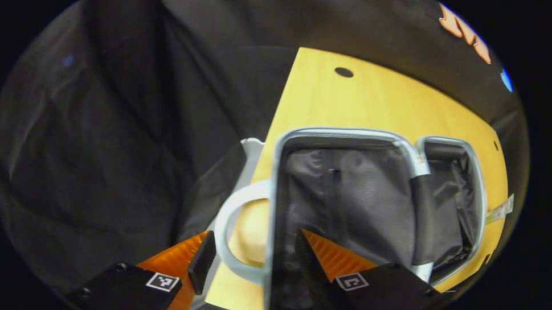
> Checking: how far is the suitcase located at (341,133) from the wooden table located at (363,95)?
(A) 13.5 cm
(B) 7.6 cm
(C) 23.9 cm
(C) 23.9 cm
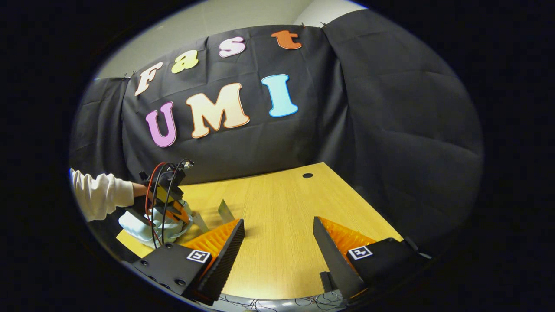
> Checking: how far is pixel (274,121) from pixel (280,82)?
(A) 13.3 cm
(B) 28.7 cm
(B) 28.7 cm
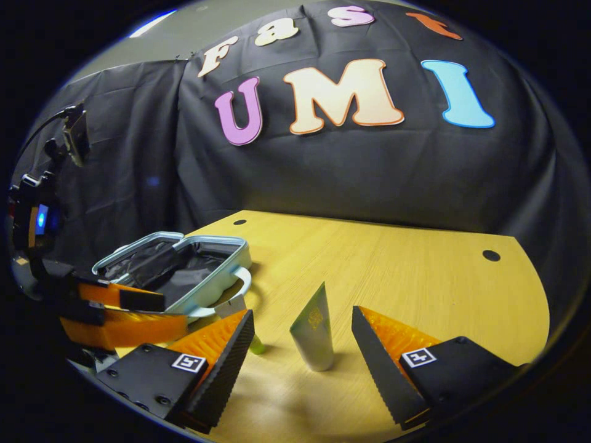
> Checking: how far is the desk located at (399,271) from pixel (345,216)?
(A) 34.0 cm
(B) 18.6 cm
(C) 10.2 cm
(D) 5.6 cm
(A) 34.0 cm
